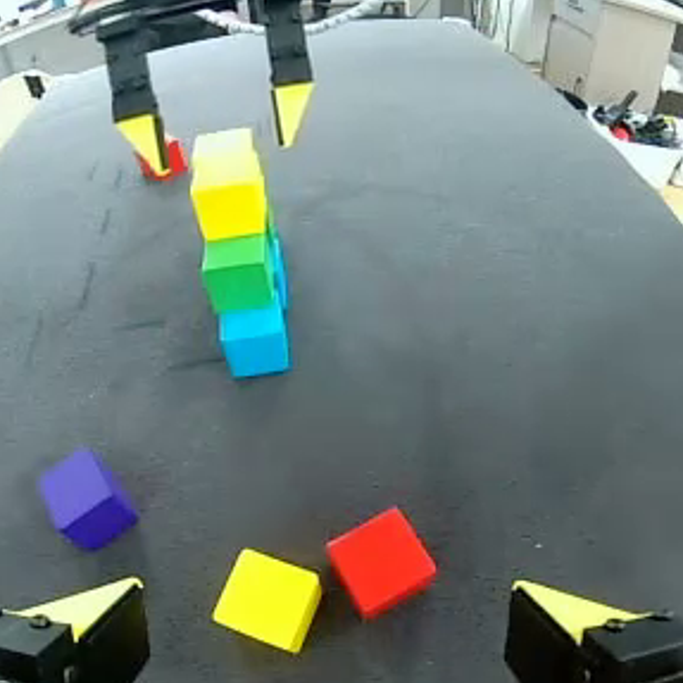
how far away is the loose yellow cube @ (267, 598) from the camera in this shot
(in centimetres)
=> Roughly 17.2 centimetres.
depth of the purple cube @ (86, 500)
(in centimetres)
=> Roughly 19.6 centimetres.
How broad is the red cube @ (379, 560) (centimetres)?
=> Roughly 3.3 centimetres.
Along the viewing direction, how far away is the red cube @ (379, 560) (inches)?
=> Roughly 7.0 inches.
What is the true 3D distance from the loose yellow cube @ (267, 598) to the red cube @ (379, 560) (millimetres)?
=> Roughly 43 millimetres.
